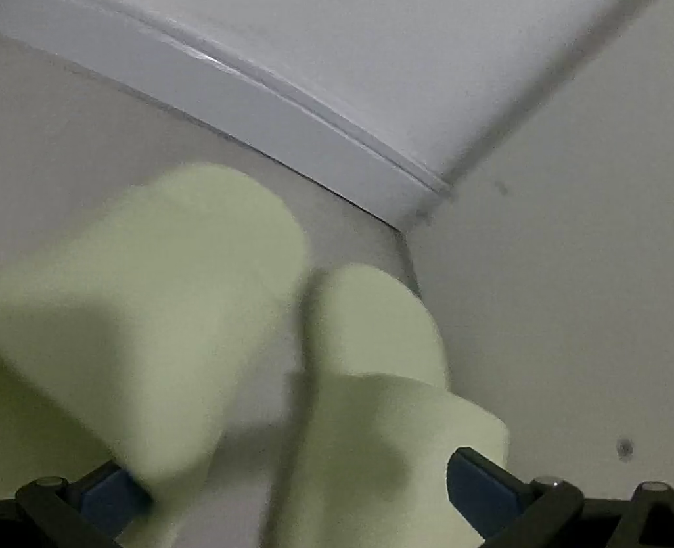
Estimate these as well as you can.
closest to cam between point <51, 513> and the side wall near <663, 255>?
Going with point <51, 513>.

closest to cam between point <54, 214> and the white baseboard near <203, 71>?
Going with point <54, 214>.

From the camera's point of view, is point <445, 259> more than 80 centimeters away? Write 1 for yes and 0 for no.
0

